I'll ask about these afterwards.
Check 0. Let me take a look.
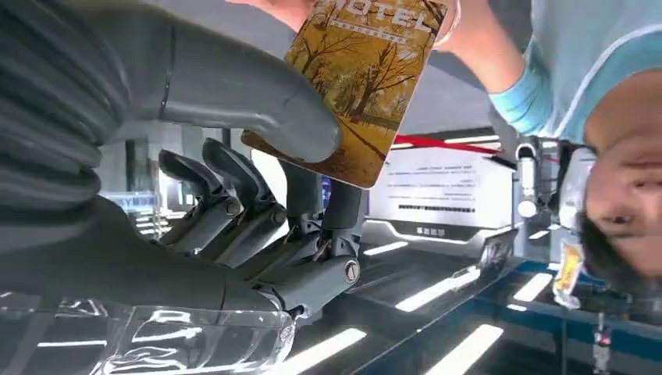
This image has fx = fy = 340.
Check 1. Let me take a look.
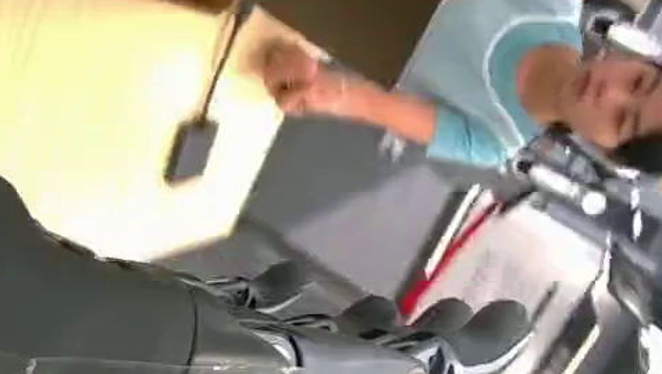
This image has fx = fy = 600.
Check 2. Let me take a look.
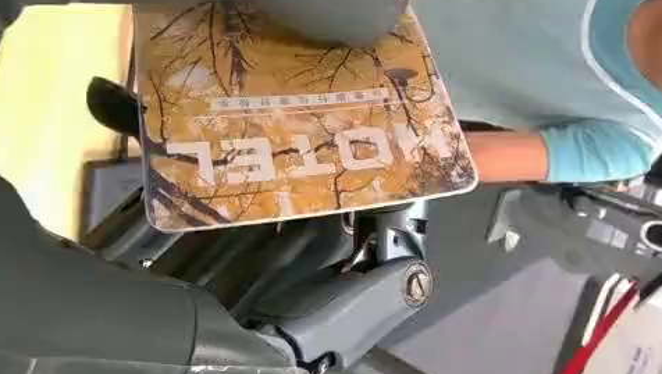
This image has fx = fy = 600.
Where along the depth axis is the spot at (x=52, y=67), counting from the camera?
Approx. 41 cm
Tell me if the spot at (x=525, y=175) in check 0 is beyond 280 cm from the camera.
No
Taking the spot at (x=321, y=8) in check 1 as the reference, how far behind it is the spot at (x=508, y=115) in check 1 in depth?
Approx. 51 cm
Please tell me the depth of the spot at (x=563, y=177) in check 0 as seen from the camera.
Approx. 154 cm
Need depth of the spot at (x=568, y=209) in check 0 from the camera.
Approx. 152 cm
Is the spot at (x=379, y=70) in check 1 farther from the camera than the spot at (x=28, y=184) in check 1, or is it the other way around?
The spot at (x=28, y=184) in check 1
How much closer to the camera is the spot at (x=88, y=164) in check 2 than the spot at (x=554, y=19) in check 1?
47 cm
